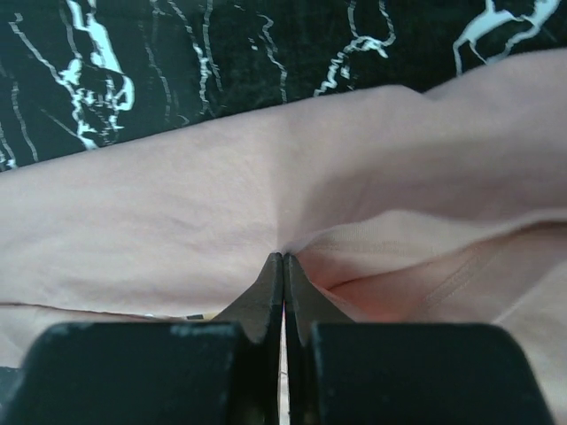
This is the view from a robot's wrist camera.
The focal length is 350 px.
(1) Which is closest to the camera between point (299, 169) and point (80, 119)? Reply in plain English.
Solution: Point (299, 169), by the look of it.
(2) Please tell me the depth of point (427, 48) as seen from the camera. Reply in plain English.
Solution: It's about 141 millimetres away.
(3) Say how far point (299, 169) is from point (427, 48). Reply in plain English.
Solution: About 77 millimetres, straight-line.
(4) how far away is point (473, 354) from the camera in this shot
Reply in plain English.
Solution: I'd estimate 32 millimetres.
